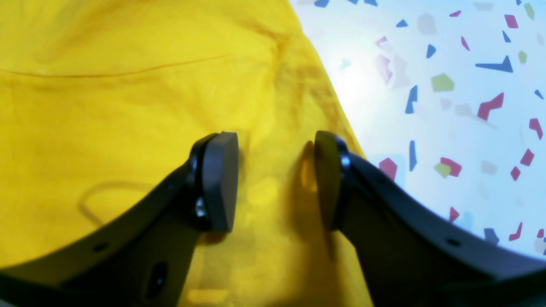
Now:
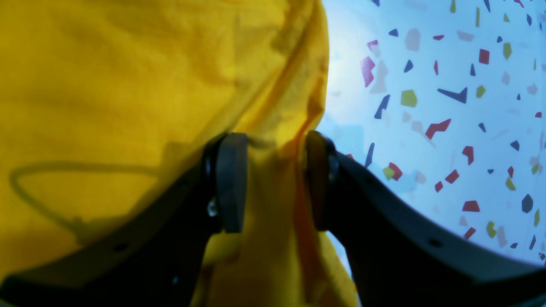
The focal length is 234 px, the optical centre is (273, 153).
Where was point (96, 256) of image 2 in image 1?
on the gripper
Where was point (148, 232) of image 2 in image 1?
on the gripper
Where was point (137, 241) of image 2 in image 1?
on the gripper
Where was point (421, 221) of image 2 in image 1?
on the gripper
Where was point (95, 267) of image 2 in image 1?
on the gripper
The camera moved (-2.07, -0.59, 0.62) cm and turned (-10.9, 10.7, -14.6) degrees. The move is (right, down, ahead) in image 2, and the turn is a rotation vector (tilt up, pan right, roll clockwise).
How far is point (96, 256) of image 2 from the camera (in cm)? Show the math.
Same point in image 1: it moves with the camera, so can't triangulate
Estimated depth ≈ 5.2 cm
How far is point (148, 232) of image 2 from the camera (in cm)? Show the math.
Same point in image 1: it moves with the camera, so can't triangulate
Estimated depth ≈ 6.0 cm
